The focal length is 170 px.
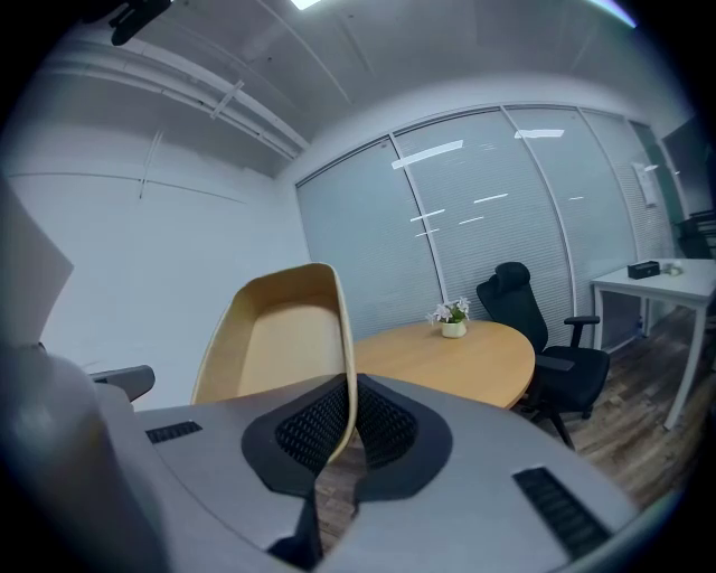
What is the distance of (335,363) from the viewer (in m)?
0.139

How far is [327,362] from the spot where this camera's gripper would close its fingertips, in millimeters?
42

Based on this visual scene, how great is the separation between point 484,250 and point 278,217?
1771mm

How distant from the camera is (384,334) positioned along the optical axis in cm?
116.0

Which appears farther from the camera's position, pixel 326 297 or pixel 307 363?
pixel 326 297

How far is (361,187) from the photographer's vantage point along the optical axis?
4.091ft

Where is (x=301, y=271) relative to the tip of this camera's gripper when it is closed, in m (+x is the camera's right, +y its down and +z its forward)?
(-0.049, -0.070, 0.054)

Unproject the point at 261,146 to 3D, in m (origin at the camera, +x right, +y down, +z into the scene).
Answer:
(-1.073, -1.584, 1.384)

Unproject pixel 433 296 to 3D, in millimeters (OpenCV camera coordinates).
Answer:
(544, 51, 1160)

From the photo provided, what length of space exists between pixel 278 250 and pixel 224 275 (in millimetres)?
563

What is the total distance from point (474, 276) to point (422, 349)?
69.8 cm

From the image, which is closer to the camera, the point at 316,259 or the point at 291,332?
the point at 291,332

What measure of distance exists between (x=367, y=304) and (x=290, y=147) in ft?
5.500

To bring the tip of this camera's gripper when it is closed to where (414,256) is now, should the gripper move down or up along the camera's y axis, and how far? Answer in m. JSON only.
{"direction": "up", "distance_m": 0.286}

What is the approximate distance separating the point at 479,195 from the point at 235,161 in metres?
2.001

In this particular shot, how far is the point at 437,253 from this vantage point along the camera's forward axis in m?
1.107

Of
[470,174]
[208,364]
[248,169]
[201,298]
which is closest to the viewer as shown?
[208,364]

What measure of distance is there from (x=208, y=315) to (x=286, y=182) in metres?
1.402

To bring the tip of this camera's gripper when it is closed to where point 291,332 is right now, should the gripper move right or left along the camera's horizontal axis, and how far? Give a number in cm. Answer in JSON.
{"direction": "left", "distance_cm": 5.9}

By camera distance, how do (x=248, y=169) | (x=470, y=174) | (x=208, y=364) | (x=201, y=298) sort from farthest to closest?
(x=248, y=169)
(x=470, y=174)
(x=201, y=298)
(x=208, y=364)

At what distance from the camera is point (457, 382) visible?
1.377 feet

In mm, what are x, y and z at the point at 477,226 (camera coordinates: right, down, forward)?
(817, -429, 984)

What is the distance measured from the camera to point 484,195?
3.044 feet

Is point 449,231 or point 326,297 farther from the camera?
point 449,231

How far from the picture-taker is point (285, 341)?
6.04 inches

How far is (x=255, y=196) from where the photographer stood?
4.162 ft

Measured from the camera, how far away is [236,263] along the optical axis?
103.1 centimetres
